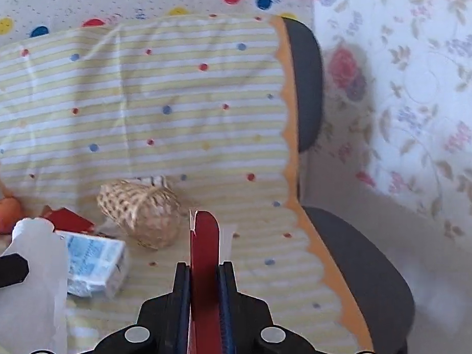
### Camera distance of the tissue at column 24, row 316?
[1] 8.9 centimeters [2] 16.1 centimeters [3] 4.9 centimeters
[2]

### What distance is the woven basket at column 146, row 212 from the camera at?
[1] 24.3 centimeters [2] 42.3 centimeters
[2]

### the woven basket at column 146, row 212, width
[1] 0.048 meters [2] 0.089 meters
[2]

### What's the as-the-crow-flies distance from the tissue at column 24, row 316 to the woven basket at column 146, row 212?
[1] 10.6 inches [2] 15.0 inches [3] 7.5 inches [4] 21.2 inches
[1]

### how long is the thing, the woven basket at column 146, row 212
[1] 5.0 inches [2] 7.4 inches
[1]

